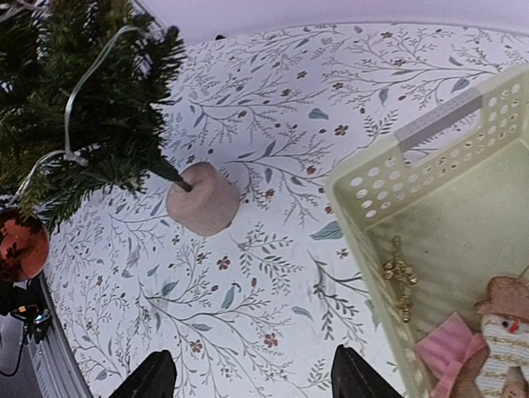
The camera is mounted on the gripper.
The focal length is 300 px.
If the gripper is at the image centre, which way, right or left, must it move in the image to reach the tree seen at column 22, row 73?
1) right
2) left
2
Sharing only one half of the picture, right or left, which half would mostly leave out the tree seen at column 22, row 73?
1) left
2) right
2
